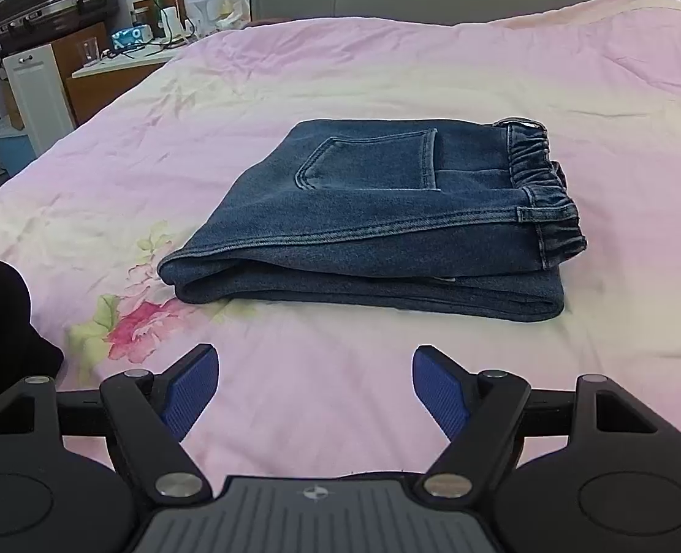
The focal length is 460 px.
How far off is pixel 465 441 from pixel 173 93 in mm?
841

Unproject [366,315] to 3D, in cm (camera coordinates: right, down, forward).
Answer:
(2.1, 3.0, 35.4)

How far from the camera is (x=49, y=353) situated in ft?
1.089

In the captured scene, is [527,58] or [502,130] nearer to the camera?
[502,130]

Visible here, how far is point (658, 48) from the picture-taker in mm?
705

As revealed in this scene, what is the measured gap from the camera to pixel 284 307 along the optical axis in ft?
1.203

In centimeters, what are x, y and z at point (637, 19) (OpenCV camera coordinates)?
(70.4, -57.4, 75.5)

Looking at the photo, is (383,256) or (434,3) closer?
(383,256)

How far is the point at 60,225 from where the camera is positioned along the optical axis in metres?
0.490

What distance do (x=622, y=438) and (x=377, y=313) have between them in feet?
0.949

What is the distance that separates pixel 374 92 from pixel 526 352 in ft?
1.724

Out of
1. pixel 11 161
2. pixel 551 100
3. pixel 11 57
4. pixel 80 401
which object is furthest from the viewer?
pixel 11 161

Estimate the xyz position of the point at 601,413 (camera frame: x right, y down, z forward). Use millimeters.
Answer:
(58, 31, 86)

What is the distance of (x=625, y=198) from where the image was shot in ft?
1.374

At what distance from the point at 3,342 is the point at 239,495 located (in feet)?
1.162

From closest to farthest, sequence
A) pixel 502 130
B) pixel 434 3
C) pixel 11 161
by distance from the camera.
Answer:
1. pixel 502 130
2. pixel 434 3
3. pixel 11 161

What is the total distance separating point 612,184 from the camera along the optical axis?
0.441 metres

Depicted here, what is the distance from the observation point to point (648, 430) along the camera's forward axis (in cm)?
7.1

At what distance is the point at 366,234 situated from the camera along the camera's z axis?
0.346 meters

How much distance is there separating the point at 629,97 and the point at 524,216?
1.812 feet

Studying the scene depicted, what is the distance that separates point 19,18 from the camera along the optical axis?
1.265m

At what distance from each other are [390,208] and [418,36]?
676mm

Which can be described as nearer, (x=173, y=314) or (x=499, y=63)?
(x=173, y=314)
